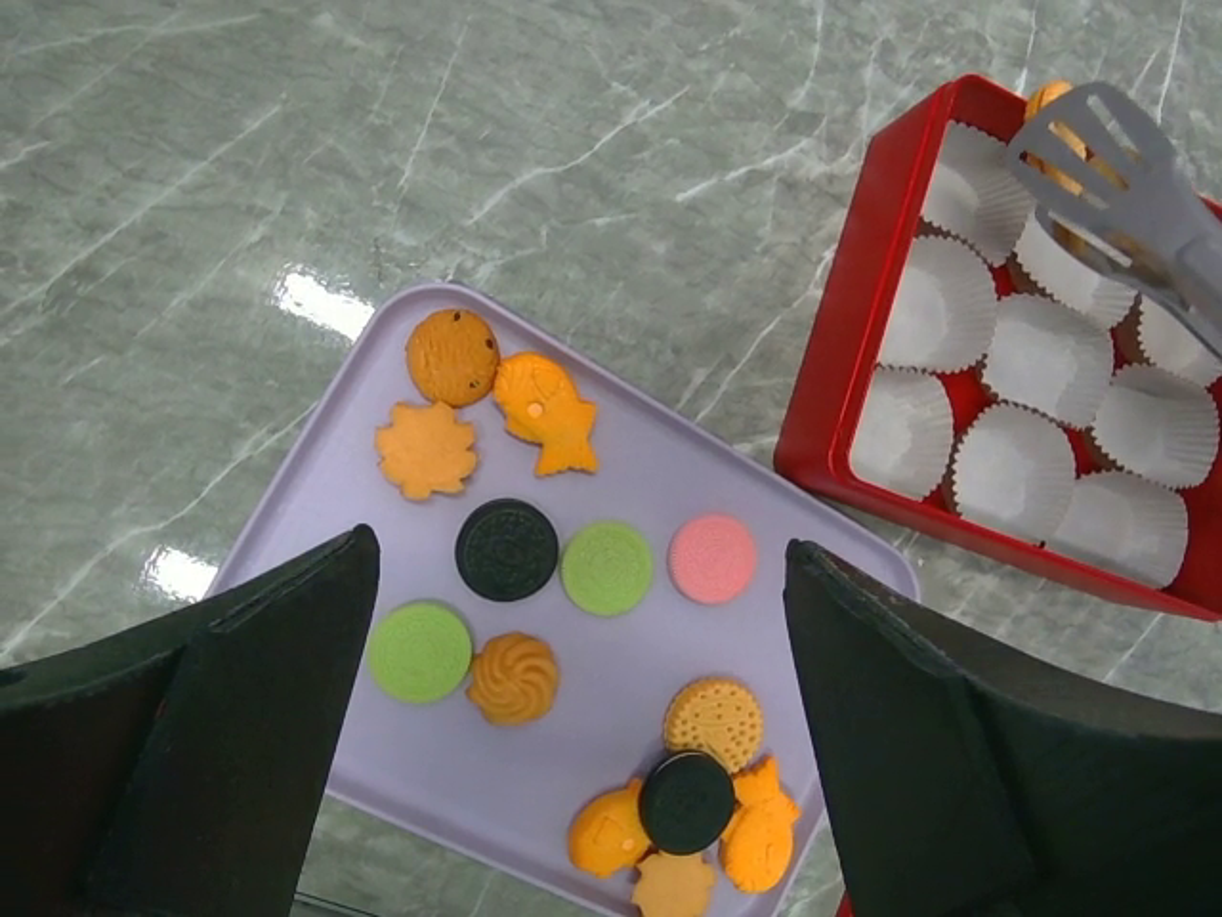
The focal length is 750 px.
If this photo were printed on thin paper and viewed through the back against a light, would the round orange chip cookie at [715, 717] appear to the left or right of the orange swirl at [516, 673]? left
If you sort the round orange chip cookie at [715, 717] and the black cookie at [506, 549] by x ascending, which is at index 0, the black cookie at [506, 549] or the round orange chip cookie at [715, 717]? the black cookie
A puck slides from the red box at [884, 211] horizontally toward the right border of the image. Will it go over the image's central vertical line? no
